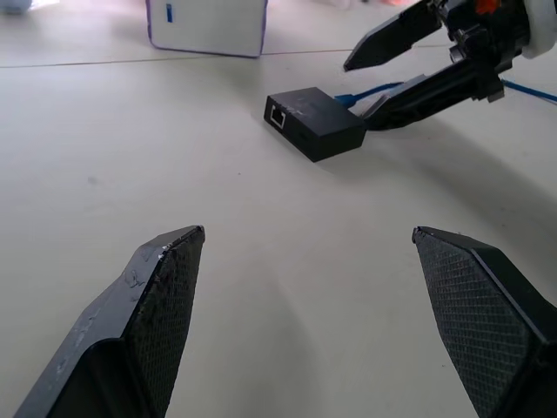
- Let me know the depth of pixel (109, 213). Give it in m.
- ~0.153 meters.
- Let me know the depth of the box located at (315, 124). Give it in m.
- ~0.211 meters.
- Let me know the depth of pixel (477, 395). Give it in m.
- ~0.070 meters.
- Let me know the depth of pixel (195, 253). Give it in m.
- ~0.094 meters.
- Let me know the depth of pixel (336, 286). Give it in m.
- ~0.144 meters.
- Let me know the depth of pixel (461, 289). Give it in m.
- ~0.076 meters.
